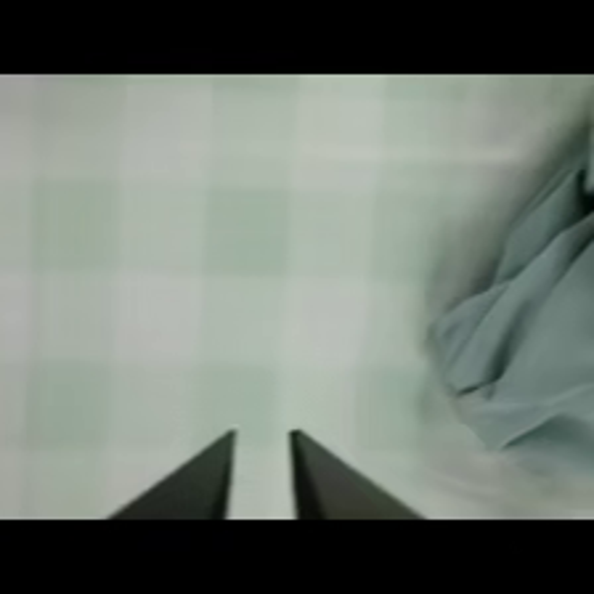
point (194, 285) depth (from camera) - 30.0 cm.
point (30, 189) / point (526, 194) distance - 24.5 cm.
distance camera to point (295, 359) - 30.8 cm.
point (250, 266) camera depth - 30.1 cm.
real distance point (250, 266) to point (168, 110) - 8.4 cm.
depth reading for point (202, 229) - 29.8 cm.
measured distance point (295, 359) to point (202, 229) - 8.0 cm.
